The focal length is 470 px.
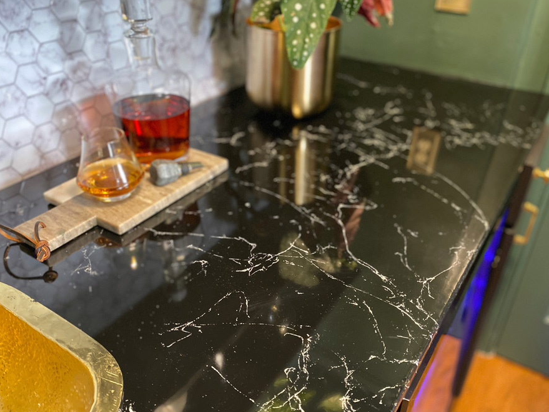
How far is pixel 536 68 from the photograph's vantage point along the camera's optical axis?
139 centimetres

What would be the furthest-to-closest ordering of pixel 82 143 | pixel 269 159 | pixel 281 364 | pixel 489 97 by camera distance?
pixel 489 97
pixel 269 159
pixel 82 143
pixel 281 364

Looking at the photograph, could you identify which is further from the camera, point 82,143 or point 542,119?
point 542,119

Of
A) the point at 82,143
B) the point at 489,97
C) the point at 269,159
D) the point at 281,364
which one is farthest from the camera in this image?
the point at 489,97

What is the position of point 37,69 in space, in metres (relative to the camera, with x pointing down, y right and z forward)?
(-0.27, -0.47, 0.92)

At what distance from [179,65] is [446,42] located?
0.83 metres

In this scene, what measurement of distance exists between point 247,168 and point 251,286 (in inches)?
14.8

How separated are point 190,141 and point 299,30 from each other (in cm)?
38

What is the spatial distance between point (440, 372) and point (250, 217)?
20.1 inches

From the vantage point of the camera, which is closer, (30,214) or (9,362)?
(9,362)

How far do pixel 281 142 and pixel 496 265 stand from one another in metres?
0.72

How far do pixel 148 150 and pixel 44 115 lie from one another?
23 cm

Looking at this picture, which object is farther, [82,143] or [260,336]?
[82,143]

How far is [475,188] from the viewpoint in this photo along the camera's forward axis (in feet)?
3.22

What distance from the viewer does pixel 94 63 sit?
1.02 meters

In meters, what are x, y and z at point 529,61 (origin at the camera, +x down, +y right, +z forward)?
(-0.43, 0.76, 1.39)

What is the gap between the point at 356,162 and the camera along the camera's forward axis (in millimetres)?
1069

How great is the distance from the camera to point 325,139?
117 cm

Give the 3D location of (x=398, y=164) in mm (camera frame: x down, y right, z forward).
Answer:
(-95, 279, 1061)

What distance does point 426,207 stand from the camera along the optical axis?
3.01 feet

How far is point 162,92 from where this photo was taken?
989 mm

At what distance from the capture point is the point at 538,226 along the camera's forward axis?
160cm

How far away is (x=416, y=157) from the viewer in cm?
109
